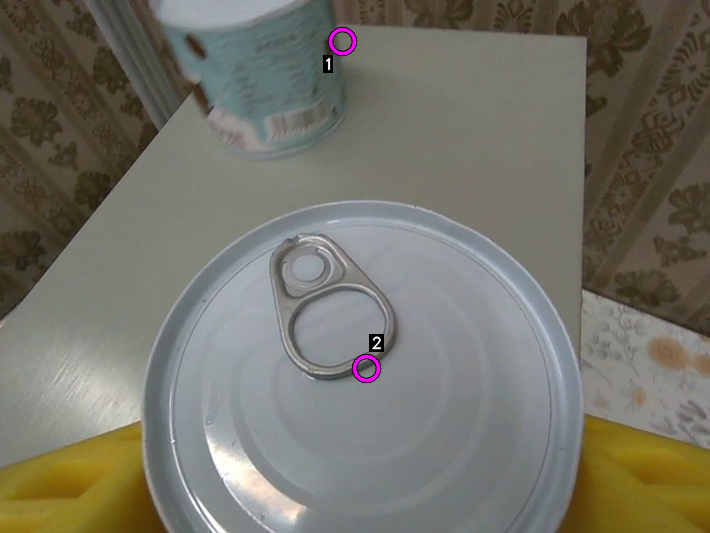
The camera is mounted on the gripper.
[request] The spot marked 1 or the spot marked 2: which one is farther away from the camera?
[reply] the spot marked 1
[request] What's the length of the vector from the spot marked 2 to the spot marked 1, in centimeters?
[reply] 23.8 cm
